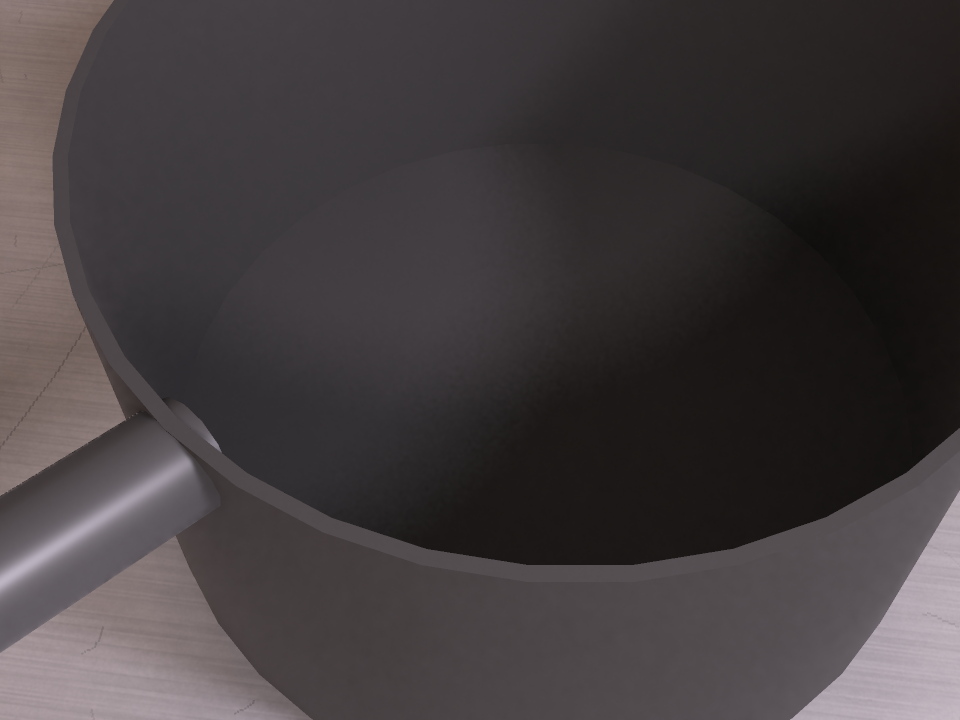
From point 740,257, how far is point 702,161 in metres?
0.032

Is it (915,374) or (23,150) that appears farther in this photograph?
(23,150)

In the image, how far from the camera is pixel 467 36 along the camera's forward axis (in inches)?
16.13

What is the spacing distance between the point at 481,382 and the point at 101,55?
0.442 ft

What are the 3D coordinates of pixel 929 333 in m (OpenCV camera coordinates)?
(0.111, -0.007, 0.377)

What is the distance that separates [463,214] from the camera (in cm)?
43.2

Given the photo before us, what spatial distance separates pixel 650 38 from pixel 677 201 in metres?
0.050

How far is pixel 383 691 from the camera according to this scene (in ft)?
1.014

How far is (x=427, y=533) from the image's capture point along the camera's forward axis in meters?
0.376

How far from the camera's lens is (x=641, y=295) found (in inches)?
16.37

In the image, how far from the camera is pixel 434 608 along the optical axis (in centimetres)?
26.3

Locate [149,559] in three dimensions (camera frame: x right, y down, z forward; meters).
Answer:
(-0.081, 0.049, 0.376)

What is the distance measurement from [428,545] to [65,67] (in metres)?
0.201

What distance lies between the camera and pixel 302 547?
0.863 feet

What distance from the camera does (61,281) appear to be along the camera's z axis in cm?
42.4

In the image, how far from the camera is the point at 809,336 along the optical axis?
16.07 inches

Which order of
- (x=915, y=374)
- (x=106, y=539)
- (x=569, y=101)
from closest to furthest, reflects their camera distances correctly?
(x=106, y=539), (x=915, y=374), (x=569, y=101)

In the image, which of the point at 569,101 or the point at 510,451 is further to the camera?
the point at 569,101

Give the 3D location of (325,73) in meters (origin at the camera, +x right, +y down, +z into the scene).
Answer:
(-0.040, -0.075, 0.398)

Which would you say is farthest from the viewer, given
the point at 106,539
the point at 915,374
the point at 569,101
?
the point at 569,101

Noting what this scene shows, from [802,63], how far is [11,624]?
241 mm

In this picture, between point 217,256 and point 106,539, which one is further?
point 217,256

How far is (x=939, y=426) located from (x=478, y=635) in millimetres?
147
